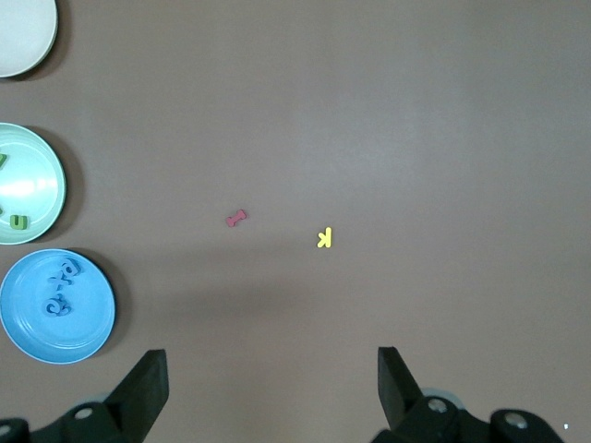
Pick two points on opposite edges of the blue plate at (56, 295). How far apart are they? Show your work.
True span: about 19.8 cm
Edge pixels: (57, 249), (57, 364)
Apparent span = 364 - 249 = 115 px
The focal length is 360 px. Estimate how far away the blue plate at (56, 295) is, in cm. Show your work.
Depth = focal length * true span / apparent span = 360 * 19.8 / 115 = 62.0 cm
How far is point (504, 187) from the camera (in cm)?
57.7
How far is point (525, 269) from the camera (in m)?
0.588
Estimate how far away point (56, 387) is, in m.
0.634
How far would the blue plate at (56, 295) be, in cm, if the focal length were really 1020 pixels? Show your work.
Depth = focal length * true span / apparent span = 1020 * 19.8 / 115 = 175.6 cm
